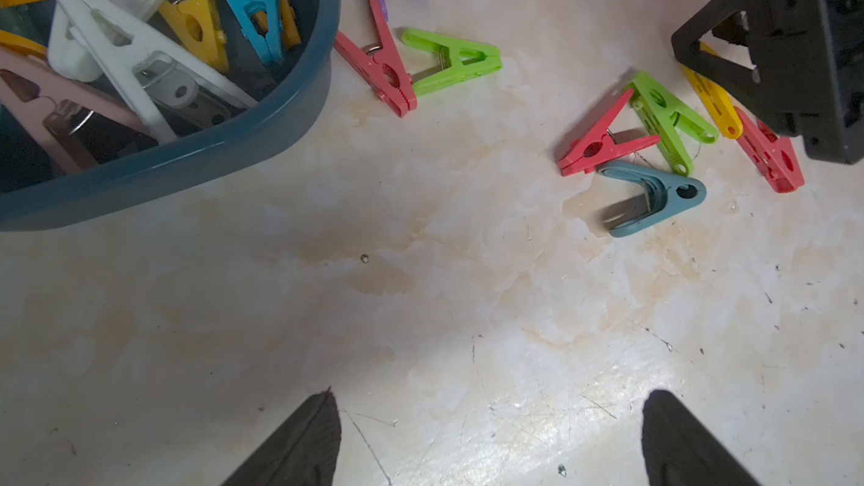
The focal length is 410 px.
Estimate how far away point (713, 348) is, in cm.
21.2
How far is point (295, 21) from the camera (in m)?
0.18
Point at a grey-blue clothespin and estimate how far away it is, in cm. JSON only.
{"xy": [674, 192], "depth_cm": 20.6}
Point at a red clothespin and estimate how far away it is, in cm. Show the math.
Pixel: (379, 67)
Edges: (354, 68), (397, 49)
Apparent size = sqrt((397 - 354)**2 + (68 - 49)**2) = 47 px
True size ~ 2.1 cm
Distance = focal length * true size / apparent size = 410 * 2.1 / 47 = 18.3 cm
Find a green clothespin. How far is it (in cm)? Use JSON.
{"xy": [666, 116], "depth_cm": 21.9}
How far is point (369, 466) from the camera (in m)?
0.17
